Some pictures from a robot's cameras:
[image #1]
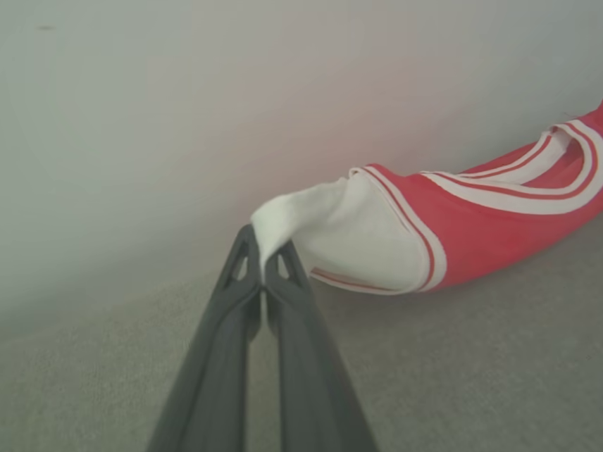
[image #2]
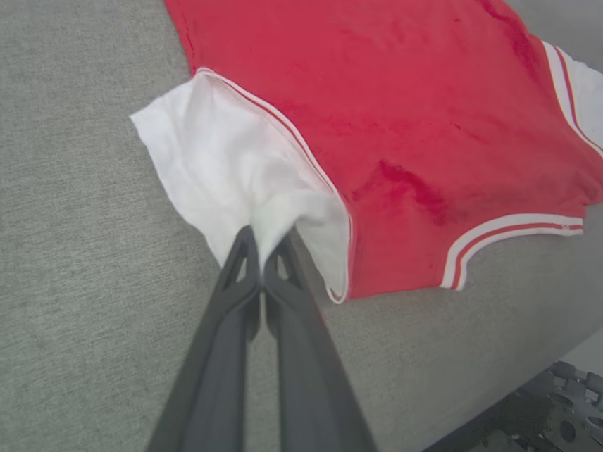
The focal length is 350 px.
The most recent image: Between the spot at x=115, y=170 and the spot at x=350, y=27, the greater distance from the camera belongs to the spot at x=350, y=27.
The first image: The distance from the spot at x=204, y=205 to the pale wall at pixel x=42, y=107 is 17.8 cm.
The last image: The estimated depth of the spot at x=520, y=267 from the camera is 24.9 cm.
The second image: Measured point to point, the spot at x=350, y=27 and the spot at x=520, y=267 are 22.3 cm apart.
